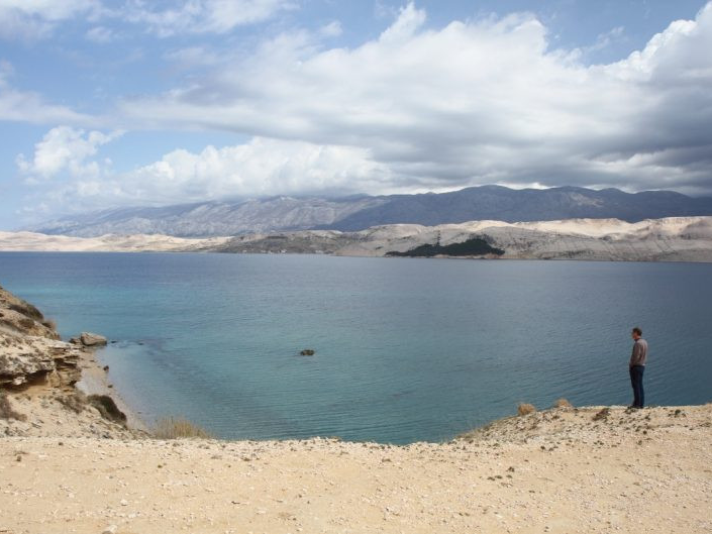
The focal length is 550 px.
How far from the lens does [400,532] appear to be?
9755 mm

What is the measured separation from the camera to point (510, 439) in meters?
19.3

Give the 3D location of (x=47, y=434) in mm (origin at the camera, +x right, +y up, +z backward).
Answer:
(-10805, -5881, -19409)

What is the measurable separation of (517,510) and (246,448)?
7.13 meters

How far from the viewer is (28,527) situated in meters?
9.08

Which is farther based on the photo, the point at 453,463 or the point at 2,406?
the point at 2,406

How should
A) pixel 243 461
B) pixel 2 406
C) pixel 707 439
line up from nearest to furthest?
pixel 243 461 < pixel 707 439 < pixel 2 406

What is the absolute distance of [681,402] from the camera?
31889mm

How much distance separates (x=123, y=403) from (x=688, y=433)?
1135 inches

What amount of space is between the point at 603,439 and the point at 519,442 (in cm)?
268

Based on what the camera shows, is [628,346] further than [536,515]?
Yes

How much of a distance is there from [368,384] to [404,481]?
23777mm

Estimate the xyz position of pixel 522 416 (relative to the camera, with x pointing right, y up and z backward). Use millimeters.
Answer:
(7045, -6312, -23048)

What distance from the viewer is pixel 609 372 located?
3875 centimetres

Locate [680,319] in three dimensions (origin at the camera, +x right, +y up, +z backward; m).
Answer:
(39.20, -6.34, -65.64)

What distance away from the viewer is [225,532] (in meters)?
9.37

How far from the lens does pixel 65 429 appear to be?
20.7 meters

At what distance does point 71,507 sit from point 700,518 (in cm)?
1197

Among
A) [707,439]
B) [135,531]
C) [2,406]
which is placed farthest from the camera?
[2,406]

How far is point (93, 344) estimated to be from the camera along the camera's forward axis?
49.4 metres

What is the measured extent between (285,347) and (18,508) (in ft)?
128

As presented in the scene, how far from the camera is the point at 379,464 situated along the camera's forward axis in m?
13.3

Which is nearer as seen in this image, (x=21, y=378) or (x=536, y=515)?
(x=536, y=515)
